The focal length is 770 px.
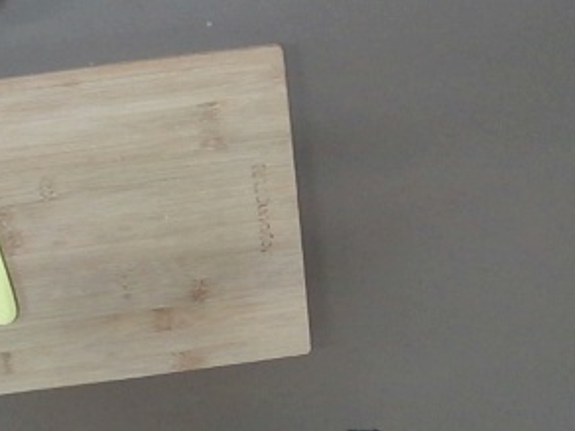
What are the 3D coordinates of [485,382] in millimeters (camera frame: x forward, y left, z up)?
(652, -155, -133)

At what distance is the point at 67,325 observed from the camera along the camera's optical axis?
563mm

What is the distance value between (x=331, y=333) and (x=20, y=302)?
241 mm

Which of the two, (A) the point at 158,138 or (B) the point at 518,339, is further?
(B) the point at 518,339

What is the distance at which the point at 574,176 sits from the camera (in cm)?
61.8

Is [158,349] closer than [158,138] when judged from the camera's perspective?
No

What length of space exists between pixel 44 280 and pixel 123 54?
0.579 ft

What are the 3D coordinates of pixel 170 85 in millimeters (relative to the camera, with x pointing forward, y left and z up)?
(531, 83, 92)

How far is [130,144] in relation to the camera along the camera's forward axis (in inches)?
21.11

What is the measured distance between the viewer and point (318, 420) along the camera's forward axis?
2.082 feet

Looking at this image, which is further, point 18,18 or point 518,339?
point 518,339

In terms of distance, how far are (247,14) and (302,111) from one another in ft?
0.27

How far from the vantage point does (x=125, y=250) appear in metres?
0.56

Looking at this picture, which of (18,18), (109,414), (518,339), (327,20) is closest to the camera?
(18,18)

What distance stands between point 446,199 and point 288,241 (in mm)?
126

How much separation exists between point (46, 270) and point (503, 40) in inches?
14.79

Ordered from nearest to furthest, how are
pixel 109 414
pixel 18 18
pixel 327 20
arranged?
pixel 18 18
pixel 327 20
pixel 109 414

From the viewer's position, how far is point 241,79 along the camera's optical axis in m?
0.54

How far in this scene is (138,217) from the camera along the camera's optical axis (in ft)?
1.81

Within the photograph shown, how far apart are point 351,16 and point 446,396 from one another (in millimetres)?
313

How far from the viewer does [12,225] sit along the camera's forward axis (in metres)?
0.53

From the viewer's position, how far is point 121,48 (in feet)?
1.73

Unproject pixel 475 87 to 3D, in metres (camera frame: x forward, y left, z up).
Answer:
(0.585, -0.137, 0.095)
